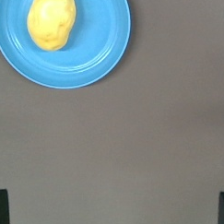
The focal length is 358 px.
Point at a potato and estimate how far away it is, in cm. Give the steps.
Pixel: (53, 18)
Endpoints: (29, 11), (72, 25)
Apparent size = √((72 - 29)² + (25 - 11)²) = 45 px
Physical size ≈ 6.0 cm
Distance = focal length · physical size / apparent size = 358 · 6.0 / 45 = 47.7 cm
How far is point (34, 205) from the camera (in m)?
0.615
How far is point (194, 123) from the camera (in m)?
0.582
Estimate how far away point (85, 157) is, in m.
0.594
